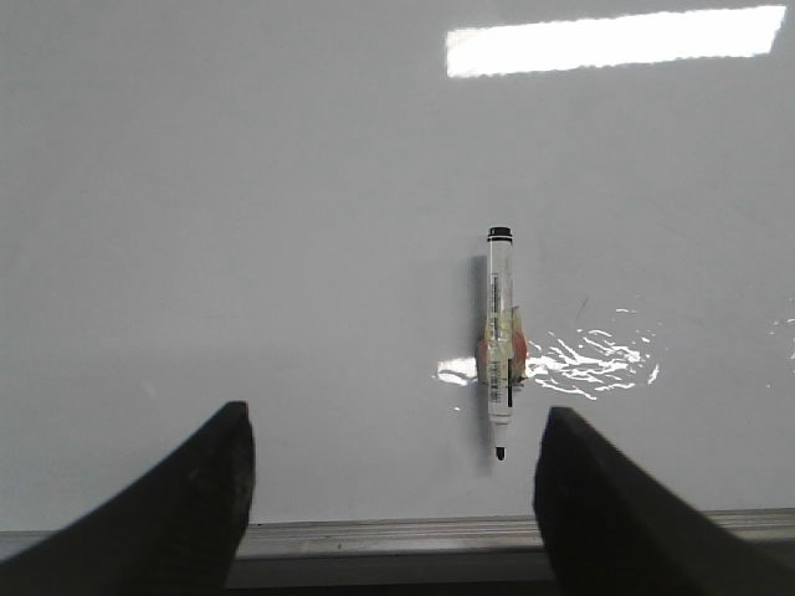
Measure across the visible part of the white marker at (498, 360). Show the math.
Physical span ≈ 13.6 cm
Endpoints: (498, 227), (498, 458)
Span in pixels = 458 - 227 = 231 px
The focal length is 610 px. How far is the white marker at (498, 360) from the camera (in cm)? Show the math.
Distance = focal length × physical span / span in pixels = 610 × 13.6 / 231 = 35.9 cm
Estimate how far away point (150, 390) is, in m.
0.38
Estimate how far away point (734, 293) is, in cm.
39.0
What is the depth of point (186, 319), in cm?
38.2
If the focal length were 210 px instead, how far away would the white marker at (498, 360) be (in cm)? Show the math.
Distance = focal length × physical span / span in pixels = 210 × 13.6 / 231 = 12.4 cm
